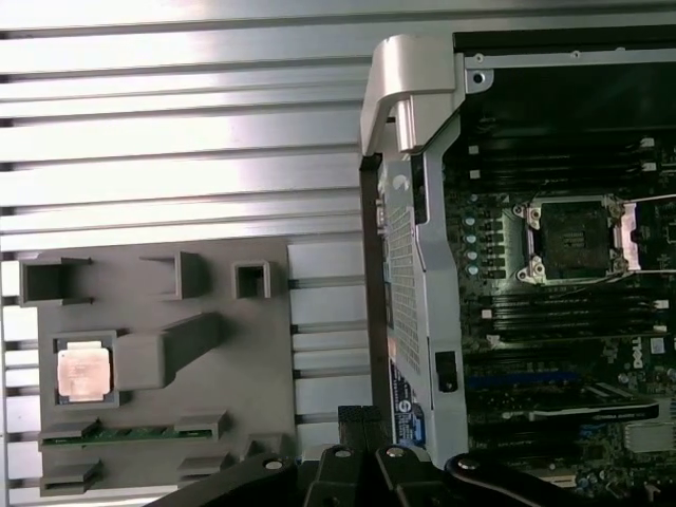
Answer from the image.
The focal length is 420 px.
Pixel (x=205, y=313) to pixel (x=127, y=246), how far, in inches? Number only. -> 3.6
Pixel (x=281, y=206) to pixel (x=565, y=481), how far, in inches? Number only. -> 13.0
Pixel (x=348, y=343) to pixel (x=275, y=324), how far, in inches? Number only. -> 2.6
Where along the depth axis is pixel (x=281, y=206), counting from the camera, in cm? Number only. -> 37.5
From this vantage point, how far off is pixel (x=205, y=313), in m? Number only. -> 0.355
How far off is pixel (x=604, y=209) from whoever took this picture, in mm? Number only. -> 355
